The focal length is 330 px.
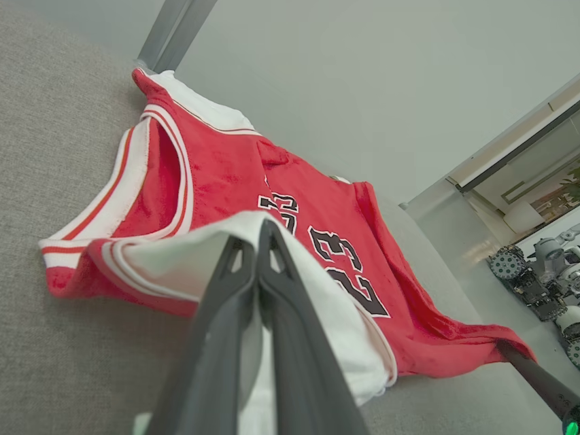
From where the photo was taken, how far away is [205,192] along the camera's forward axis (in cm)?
25.5

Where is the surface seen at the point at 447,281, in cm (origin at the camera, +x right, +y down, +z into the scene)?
(25.4, 10.4, 58.3)

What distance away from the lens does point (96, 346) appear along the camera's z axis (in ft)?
0.478

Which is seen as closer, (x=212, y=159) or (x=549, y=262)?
(x=212, y=159)

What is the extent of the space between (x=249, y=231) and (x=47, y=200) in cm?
14.2

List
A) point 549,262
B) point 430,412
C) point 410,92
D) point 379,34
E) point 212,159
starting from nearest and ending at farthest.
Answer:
point 212,159 < point 430,412 < point 379,34 < point 410,92 < point 549,262

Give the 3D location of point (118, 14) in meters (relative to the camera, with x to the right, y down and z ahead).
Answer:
(-0.303, -0.363, 0.543)

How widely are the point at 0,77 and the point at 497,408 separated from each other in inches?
22.97

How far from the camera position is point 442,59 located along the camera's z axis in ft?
2.732

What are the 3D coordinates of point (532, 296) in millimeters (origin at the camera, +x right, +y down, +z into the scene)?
(1827, 602, 2760)

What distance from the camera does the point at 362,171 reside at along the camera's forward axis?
42.12 inches

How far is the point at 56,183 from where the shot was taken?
176mm

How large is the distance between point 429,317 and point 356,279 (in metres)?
0.098

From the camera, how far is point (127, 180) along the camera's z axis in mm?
203

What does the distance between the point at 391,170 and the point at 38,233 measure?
106.4 centimetres

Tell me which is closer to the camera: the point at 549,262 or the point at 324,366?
the point at 324,366

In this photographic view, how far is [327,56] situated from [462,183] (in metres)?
4.050

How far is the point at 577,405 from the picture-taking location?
284 millimetres

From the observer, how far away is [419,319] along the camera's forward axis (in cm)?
37.3

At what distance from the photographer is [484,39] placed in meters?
0.824

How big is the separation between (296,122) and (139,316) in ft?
2.445

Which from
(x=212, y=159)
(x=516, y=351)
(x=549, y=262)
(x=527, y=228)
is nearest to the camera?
(x=212, y=159)
